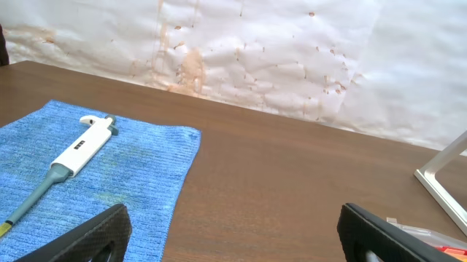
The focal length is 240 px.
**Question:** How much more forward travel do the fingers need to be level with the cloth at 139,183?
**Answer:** About 18.2 centimeters.

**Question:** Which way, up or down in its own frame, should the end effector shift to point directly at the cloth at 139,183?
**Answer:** For pointing at the cloth at 139,183, the required vertical shift in the tool frame is down.

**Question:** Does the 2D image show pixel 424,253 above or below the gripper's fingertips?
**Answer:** Pixel 424,253 appears below the gripper's fingertips in the 2D image.

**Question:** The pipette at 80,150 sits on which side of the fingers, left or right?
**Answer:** From what I can see, left.

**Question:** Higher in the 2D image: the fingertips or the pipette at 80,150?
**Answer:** In the 2D image, the pipette at 80,150 appears higher than the fingertips.

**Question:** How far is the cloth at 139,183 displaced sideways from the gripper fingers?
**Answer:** 13.5 centimeters to the left, roughly.

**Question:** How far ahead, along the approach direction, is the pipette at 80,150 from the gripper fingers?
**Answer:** Approximately 20.1 centimeters.

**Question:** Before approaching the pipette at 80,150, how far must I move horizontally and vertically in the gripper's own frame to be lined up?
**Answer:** Shift 22.2 centimeters to the left and 9.8 centimeters down.

